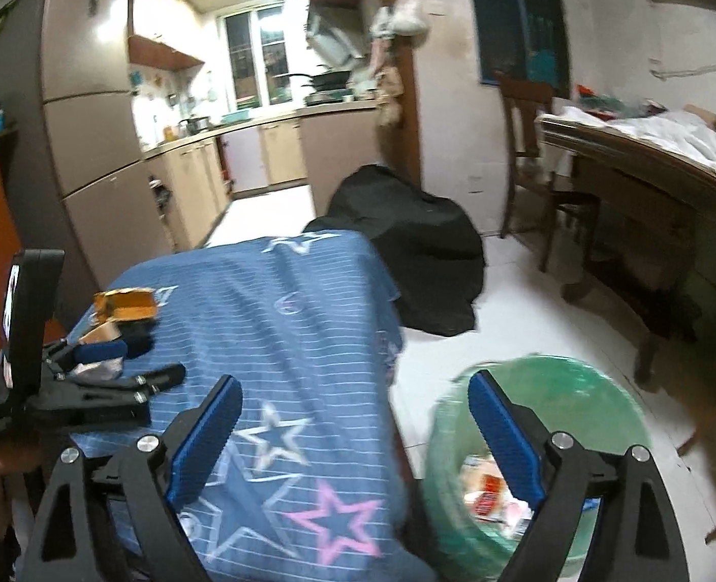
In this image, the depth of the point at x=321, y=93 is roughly 74.0 inches.
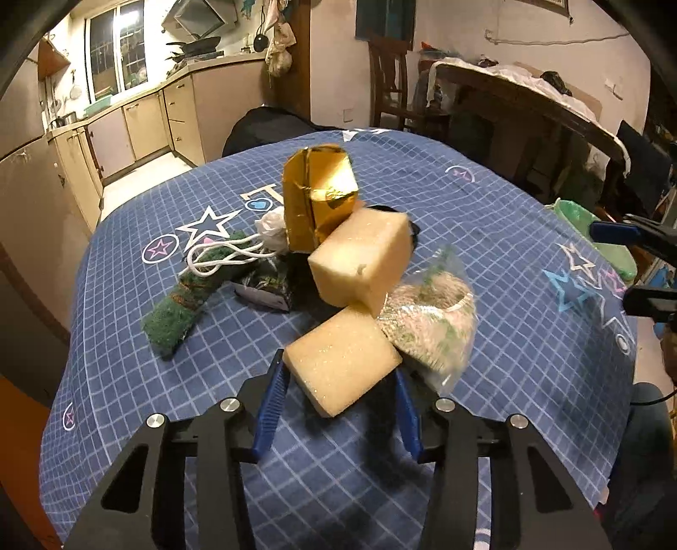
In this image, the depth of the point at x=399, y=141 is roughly 15.0 inches.
